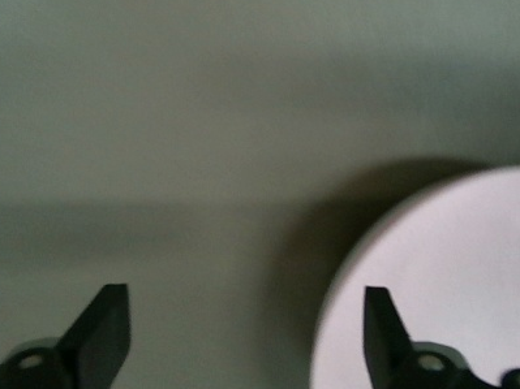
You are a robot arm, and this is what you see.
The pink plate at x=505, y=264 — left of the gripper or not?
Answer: no
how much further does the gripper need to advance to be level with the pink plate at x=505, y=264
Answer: Estimated 11 cm.
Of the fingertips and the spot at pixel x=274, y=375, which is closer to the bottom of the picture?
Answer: The spot at pixel x=274, y=375 is closer to the bottom edge than the fingertips.
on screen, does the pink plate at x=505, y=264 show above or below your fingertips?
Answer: In the picture, the pink plate at x=505, y=264 is above the fingertips.
